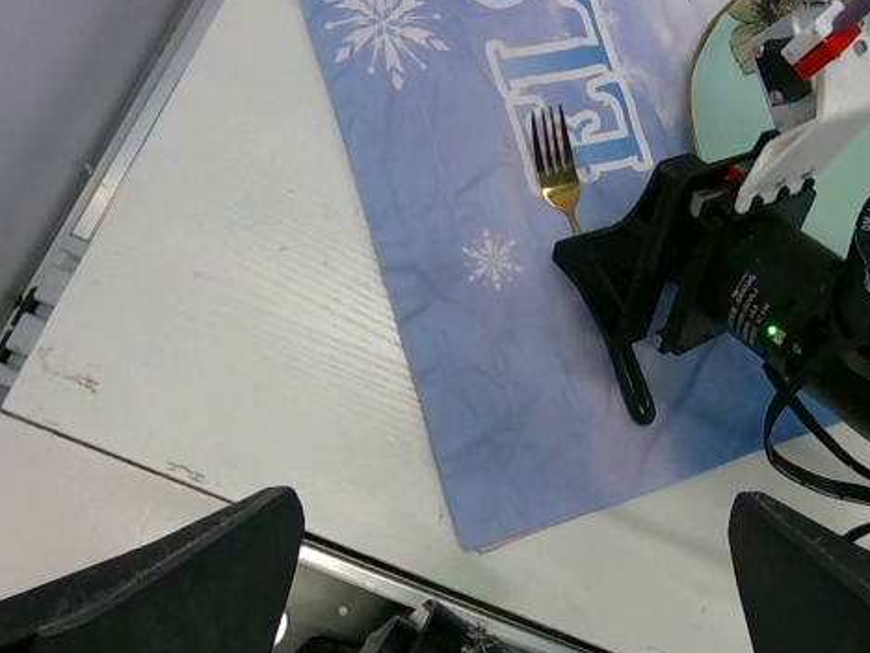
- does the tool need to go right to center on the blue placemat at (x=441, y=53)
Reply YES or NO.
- NO.
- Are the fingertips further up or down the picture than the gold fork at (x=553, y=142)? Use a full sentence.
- In the picture, the fingertips appear further down.
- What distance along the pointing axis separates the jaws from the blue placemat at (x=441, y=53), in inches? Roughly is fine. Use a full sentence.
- To be level with the blue placemat at (x=441, y=53), the gripper must still advance 14 inches.
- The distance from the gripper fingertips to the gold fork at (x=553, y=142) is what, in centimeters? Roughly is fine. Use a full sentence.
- The gold fork at (x=553, y=142) is located 33 centimeters from the end effector's fingertips.
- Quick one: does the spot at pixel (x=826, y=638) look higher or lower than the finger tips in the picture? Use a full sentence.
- The spot at pixel (x=826, y=638) is lower in the picture.
